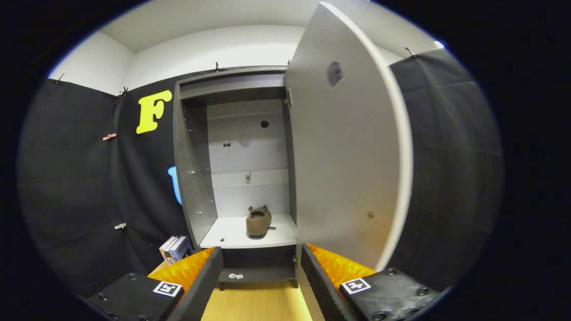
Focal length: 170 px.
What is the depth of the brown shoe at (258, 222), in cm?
62.1
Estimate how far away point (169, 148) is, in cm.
90.2
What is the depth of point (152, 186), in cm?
91.3
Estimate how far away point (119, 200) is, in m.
0.865
